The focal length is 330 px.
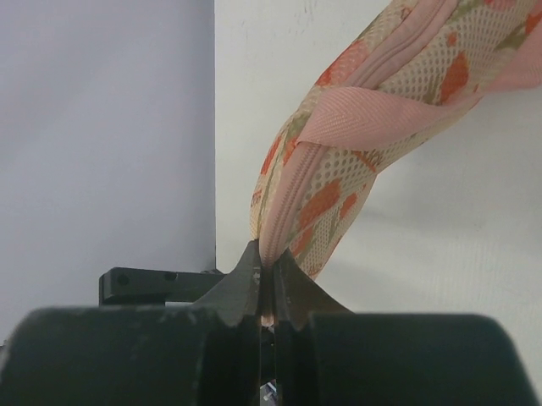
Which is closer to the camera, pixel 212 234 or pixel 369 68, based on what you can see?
pixel 369 68

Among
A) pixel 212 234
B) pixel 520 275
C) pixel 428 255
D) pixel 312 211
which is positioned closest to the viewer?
pixel 312 211

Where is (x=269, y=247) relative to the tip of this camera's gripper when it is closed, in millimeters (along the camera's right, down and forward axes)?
(1, -3, -31)

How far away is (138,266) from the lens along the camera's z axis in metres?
0.72

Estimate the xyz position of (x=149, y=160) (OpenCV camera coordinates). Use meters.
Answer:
(-0.257, -0.099, 0.691)

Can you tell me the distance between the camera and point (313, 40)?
1.456ft

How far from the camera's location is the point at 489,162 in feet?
0.97

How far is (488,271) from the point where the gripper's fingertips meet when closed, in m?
0.26

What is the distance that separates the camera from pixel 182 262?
0.79m

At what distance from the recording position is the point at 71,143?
23.56 inches

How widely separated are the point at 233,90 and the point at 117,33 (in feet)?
0.79

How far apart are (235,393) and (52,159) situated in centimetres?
66.8

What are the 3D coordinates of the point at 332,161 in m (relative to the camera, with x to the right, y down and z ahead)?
(0.023, -0.017, 0.126)

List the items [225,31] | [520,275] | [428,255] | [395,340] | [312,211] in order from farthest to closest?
[225,31] > [428,255] > [520,275] > [312,211] > [395,340]

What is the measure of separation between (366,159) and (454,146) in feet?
0.73

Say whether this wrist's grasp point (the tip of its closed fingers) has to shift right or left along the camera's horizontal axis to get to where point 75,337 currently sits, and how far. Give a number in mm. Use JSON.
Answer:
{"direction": "left", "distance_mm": 18}

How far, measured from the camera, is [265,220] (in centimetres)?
12.1

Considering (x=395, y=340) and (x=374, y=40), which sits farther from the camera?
(x=374, y=40)

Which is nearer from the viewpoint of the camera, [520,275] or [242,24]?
[520,275]

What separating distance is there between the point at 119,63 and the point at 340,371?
2.361 feet

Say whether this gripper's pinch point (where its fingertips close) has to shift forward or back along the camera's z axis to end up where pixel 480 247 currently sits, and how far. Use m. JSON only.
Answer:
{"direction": "forward", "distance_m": 0.159}

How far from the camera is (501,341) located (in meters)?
0.03

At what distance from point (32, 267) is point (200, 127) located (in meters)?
0.43

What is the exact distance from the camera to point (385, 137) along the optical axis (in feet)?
0.44

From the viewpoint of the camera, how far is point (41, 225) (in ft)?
1.95

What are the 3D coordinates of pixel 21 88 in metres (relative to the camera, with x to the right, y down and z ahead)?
(-0.413, -0.197, 0.540)

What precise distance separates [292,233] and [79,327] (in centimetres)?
9.7
